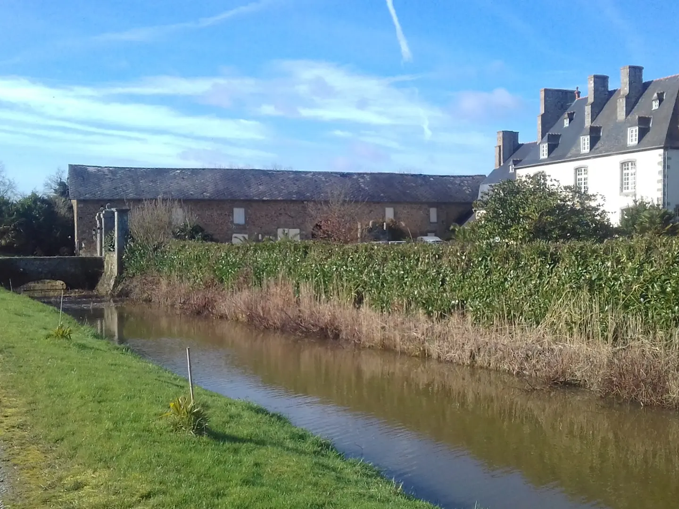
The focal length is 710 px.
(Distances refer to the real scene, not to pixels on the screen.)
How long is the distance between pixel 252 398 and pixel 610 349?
5.75 metres

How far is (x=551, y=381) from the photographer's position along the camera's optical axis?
12.0m

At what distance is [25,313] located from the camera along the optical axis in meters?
16.9

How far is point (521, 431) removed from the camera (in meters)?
9.76

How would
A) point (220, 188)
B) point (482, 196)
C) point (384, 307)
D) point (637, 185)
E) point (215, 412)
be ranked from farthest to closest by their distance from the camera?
1. point (220, 188)
2. point (637, 185)
3. point (482, 196)
4. point (384, 307)
5. point (215, 412)

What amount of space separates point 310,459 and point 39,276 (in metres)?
27.2

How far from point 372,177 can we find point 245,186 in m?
8.97

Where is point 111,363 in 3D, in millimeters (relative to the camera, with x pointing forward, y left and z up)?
(10874, 3475, -1667)

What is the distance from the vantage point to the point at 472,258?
48.6 feet

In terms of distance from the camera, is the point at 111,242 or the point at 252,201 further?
the point at 252,201

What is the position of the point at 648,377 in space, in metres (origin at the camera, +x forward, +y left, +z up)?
(10.56, -4.62, -1.84)

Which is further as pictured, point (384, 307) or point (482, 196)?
point (482, 196)

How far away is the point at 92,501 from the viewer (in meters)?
5.15

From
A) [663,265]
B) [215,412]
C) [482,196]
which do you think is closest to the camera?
[215,412]

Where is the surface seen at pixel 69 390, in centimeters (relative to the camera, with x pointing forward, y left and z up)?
(835, 317, -159)

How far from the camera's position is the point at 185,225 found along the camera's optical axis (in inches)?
1316

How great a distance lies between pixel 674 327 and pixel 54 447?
8.83m

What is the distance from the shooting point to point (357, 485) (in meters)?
6.48

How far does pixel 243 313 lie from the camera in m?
20.9

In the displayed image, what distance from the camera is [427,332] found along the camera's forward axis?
14809 millimetres

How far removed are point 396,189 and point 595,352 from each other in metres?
35.9

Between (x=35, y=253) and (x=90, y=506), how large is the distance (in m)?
39.4

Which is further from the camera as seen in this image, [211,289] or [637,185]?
[637,185]
